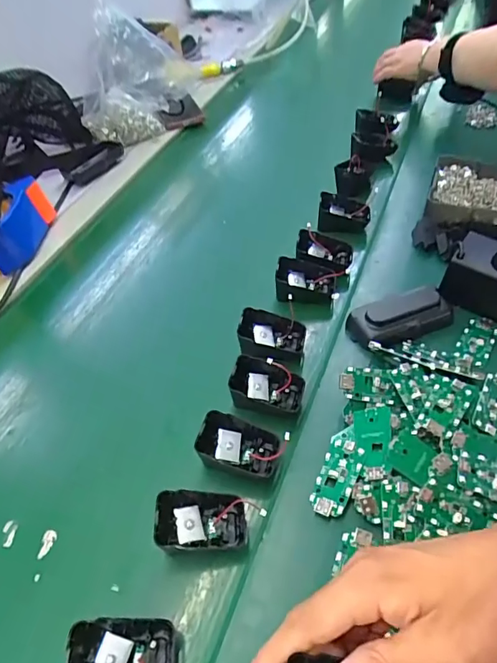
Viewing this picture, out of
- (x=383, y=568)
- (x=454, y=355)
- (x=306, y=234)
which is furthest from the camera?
(x=306, y=234)

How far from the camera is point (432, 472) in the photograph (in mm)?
374

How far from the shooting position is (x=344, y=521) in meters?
0.375

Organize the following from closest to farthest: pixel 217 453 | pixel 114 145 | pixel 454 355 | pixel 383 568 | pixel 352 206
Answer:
pixel 383 568
pixel 217 453
pixel 454 355
pixel 352 206
pixel 114 145

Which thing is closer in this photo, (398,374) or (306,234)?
(398,374)

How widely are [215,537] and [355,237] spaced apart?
1.359 ft

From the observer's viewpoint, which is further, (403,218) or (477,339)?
(403,218)

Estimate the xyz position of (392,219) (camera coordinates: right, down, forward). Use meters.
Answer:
(0.195, -0.152, 0.647)

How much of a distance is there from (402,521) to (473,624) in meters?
0.149

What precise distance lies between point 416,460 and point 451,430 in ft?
0.138

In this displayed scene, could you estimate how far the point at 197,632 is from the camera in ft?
1.134

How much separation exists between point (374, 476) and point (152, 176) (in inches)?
29.37

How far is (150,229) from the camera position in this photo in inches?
26.39

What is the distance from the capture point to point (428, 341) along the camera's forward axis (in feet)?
1.603

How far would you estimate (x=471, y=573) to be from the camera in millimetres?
226

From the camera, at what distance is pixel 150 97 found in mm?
832

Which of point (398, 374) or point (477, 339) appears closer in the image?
point (398, 374)

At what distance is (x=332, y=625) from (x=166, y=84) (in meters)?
0.837

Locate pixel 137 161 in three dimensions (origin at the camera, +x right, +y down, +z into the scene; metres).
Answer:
(-0.204, -0.314, 0.879)

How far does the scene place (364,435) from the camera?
407 millimetres

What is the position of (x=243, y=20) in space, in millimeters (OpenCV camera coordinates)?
(-13, -842, 1290)

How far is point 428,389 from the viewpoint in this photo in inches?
16.61

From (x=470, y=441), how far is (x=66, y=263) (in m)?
0.593
